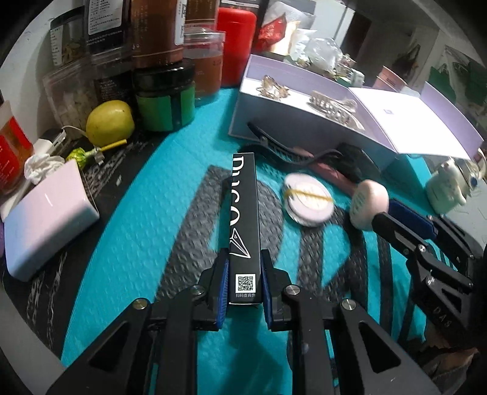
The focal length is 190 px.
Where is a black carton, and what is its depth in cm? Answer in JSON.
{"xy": [244, 258], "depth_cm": 10.3}
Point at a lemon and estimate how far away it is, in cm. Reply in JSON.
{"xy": [110, 124], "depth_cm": 13.9}
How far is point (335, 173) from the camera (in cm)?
18.9
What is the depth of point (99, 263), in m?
0.107
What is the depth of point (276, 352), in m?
0.098
